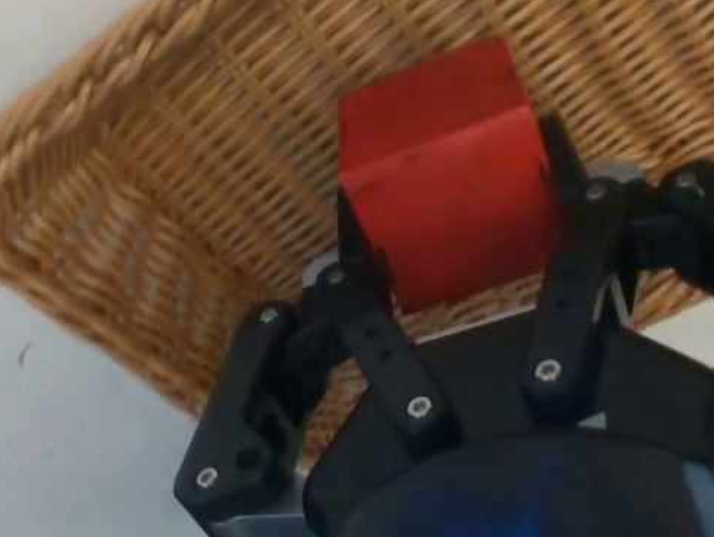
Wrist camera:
Question: Estimate depth: the surface at (101, 260). Tell me briefly.
Answer: The depth is 0.31 metres.

Question: How far is the surface at (257, 236) from where the picture was taken? Tell me briefly.
Answer: It's roughly 0.35 metres from the lens.

Question: Estimate depth: the surface at (538, 73). Tell me briefly.
Answer: Roughly 0.31 metres from the viewpoint.

Question: What depth would a depth sensor at the camera report for the surface at (168, 450)? Tell me briefly.
Answer: 0.45 metres.

Question: Is the surface at (58, 465) in excess of 0.2 metres from the lens? Write 1 for yes and 0 for no.
Answer: 1

Question: please estimate depth for the surface at (147, 272)
Tell me briefly.
Answer: Close to 0.33 metres.

Question: Along the viewing direction, how far away is the surface at (153, 9)? Tell me briefly.
Answer: 0.24 metres from the camera.

